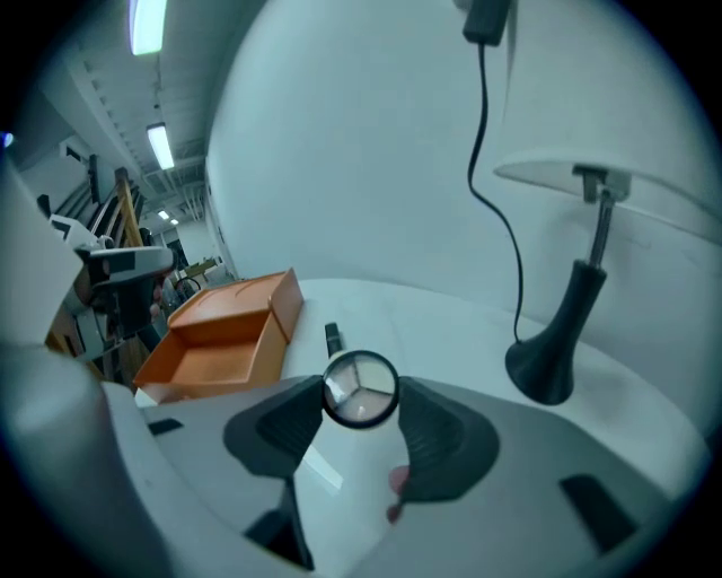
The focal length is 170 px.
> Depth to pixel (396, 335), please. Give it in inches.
approximately 9.6 inches
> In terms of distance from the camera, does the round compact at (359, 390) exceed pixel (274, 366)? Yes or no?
no
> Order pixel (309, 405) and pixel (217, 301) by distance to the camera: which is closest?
pixel (309, 405)
